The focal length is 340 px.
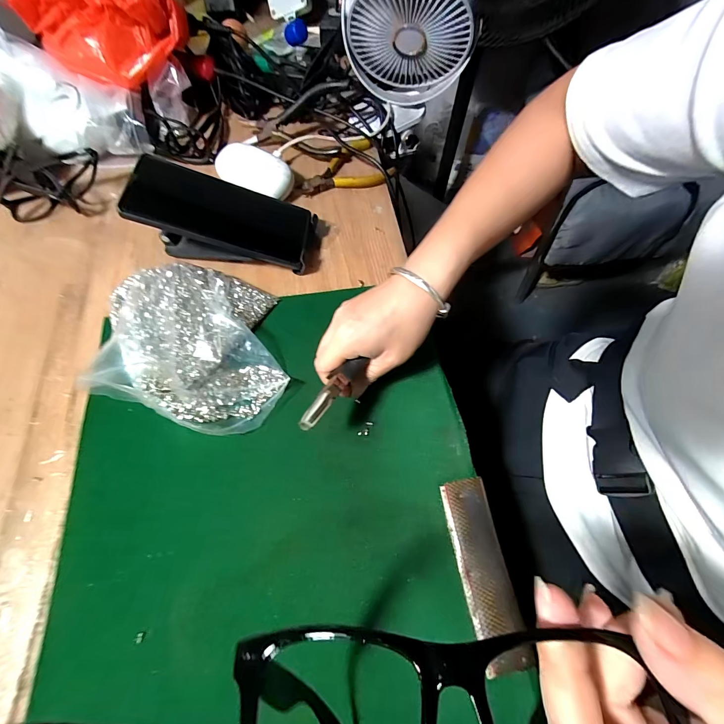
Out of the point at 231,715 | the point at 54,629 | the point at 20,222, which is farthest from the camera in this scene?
the point at 20,222

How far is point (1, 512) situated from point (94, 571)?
9.2cm

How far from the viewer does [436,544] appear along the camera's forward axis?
255mm

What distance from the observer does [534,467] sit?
0.326 m

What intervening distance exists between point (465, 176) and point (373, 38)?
1.029 meters

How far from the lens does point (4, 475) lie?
0.275m

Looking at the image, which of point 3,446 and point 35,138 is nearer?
point 3,446

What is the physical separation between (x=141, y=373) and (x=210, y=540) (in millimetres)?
149

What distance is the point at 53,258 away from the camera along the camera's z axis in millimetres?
375

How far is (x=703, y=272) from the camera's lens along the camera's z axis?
0.185m

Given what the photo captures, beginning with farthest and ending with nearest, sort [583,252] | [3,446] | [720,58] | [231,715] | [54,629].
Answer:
[583,252], [3,446], [54,629], [231,715], [720,58]

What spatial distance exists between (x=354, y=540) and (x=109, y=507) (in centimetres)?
19.1

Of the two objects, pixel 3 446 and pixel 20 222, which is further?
pixel 20 222

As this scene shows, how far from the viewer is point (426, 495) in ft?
0.888

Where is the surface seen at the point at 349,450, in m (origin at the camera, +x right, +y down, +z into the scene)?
(-0.010, 0.074, 0.287)

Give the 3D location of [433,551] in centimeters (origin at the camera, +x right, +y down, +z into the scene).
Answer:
(5.2, 13.9, 25.3)

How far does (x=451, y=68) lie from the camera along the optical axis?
441mm

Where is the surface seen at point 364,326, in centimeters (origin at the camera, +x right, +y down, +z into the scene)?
(0.2, -2.5, 24.4)

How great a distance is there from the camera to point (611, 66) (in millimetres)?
236

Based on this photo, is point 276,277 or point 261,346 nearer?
point 261,346

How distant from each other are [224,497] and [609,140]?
1.253 ft

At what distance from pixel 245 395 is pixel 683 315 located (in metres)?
0.308

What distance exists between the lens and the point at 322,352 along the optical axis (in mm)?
266
